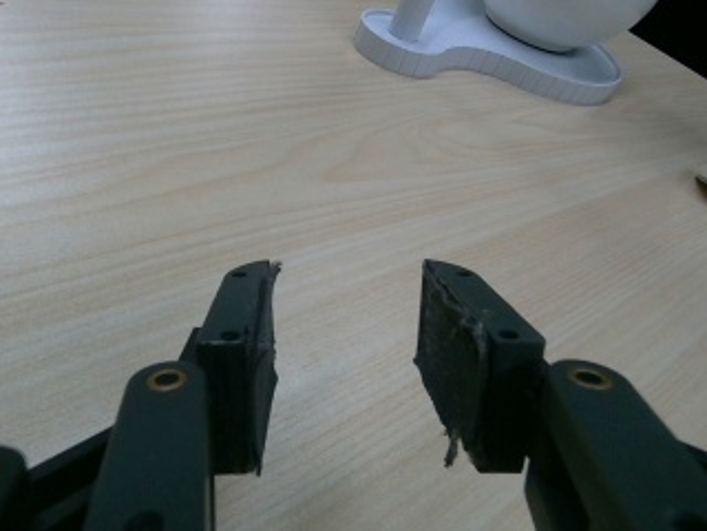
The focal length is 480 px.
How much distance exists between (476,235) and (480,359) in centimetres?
15.0

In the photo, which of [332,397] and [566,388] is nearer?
[566,388]

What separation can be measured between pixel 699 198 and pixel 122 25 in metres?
0.359

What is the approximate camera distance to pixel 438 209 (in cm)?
22.4

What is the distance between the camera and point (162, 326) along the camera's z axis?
0.138 m

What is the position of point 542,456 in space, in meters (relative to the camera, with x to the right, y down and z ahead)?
(0.027, 0.028, 0.073)

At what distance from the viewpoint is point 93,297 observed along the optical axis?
0.136 m

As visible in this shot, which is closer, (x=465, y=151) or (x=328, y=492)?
(x=328, y=492)

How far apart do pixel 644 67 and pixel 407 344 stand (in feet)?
1.517

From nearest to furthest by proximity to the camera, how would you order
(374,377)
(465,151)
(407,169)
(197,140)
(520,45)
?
(374,377) → (197,140) → (407,169) → (465,151) → (520,45)

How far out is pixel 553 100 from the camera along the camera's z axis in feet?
1.162

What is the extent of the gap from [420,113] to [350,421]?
0.637ft

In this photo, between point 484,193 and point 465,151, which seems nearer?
point 484,193

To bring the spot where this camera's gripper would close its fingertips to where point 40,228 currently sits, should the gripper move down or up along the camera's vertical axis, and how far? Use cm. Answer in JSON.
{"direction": "up", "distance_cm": 1.9}

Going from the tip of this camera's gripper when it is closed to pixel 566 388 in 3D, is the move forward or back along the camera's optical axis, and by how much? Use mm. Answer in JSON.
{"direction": "back", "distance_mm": 45}

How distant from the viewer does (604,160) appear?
1.043ft

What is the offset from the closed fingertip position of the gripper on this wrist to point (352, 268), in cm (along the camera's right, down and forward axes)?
(0.0, -0.6, 6.7)

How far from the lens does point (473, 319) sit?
3.19 inches

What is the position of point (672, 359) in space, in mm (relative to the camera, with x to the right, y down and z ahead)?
(132, 39, 211)

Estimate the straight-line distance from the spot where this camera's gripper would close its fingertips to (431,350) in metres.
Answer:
0.025

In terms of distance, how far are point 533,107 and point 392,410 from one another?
265 millimetres

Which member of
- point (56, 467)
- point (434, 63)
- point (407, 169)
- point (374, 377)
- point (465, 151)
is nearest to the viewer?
point (56, 467)

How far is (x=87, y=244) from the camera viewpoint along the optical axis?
146 millimetres

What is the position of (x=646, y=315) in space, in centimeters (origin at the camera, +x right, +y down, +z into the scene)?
(13.0, 2.2, 22.5)

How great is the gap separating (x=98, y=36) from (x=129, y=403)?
0.226 m

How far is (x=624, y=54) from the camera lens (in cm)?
49.1

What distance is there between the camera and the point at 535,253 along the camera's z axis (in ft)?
0.747
